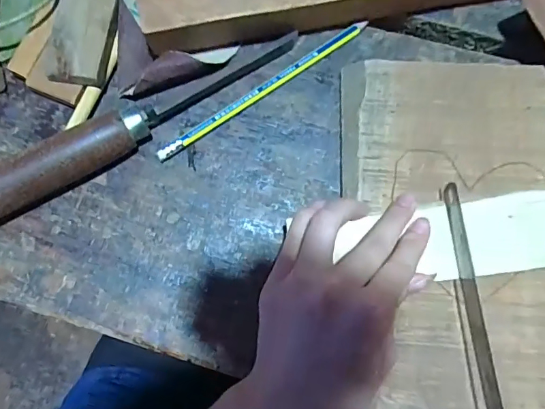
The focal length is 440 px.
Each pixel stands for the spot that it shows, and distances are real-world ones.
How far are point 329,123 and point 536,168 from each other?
5.36 inches

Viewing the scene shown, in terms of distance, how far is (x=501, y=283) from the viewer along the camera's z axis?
0.276 m

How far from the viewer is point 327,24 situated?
1.071ft

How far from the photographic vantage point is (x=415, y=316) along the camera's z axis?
0.271 meters

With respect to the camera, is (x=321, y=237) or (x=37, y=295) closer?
(x=321, y=237)

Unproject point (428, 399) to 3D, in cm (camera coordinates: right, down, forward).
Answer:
(9.1, 11.4, 26.2)

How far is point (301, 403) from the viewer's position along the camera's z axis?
220 mm

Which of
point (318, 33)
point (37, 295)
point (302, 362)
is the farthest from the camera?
point (318, 33)

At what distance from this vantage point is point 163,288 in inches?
11.28

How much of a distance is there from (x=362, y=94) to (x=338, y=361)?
17.7 cm

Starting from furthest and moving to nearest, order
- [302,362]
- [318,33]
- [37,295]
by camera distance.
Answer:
[318,33] → [37,295] → [302,362]

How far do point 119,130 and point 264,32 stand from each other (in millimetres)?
128

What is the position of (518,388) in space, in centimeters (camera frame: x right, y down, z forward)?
(14.2, 10.6, 26.3)

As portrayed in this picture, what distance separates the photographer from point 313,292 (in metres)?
0.219

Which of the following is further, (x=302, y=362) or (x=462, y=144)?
(x=462, y=144)

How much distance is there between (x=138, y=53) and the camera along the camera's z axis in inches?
12.15

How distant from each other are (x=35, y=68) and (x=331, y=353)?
0.890ft

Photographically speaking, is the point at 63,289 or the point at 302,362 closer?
the point at 302,362

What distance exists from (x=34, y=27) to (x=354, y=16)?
0.232 metres

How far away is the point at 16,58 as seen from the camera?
0.303 meters

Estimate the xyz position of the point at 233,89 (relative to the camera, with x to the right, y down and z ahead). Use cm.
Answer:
(-2.9, -8.3, 31.8)

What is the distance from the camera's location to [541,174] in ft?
0.964

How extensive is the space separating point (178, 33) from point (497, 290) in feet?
0.863
